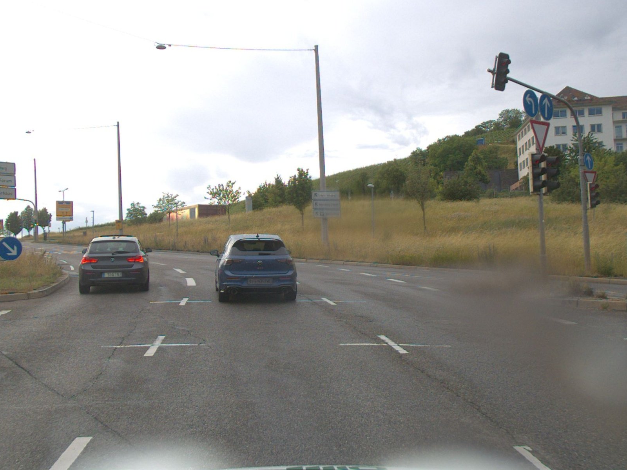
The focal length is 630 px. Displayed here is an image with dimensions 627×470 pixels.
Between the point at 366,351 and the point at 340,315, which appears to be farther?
the point at 340,315

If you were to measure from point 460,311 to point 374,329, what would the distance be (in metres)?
3.08

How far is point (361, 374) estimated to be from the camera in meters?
6.99

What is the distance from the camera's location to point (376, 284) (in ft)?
62.3

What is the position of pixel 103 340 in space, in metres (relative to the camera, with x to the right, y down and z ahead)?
(-3.14, 1.51, 9.42)

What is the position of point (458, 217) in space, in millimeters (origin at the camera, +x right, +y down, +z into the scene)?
(12082, -1415, 53038)

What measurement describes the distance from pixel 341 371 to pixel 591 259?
18448 millimetres

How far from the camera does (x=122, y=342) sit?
30.2ft

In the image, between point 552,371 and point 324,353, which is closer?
point 552,371

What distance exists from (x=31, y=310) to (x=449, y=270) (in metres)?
17.2

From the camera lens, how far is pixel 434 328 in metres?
10.1

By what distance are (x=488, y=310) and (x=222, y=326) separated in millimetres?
5338

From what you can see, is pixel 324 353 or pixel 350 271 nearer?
pixel 324 353

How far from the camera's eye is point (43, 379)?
6.93 metres

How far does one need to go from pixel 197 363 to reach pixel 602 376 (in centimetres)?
452

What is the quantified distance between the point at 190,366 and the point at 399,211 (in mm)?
55980

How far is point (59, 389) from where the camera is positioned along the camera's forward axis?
645cm

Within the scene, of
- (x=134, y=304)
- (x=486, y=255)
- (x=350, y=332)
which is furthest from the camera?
(x=486, y=255)

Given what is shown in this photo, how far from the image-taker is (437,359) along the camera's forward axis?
757 centimetres

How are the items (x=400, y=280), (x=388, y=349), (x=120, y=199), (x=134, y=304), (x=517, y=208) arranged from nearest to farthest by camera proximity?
(x=388, y=349) → (x=134, y=304) → (x=400, y=280) → (x=517, y=208) → (x=120, y=199)

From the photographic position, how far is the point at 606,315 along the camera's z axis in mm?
11384

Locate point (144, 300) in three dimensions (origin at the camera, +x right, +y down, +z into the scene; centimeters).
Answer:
(-403, 149, 1507)

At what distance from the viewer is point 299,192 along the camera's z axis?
181 feet
